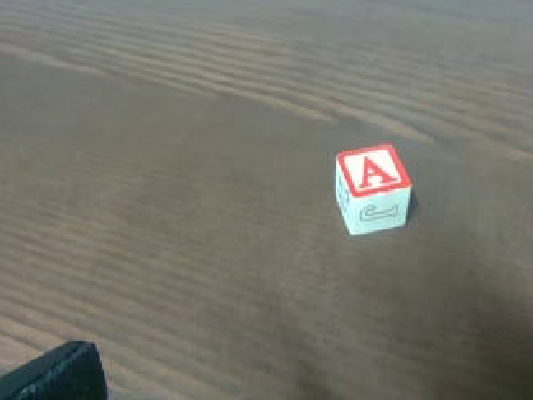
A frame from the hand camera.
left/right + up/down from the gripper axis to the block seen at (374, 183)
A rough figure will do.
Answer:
0.01 meters to the right, 0.04 meters down.
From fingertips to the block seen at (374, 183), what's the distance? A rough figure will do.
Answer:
0.16 meters.
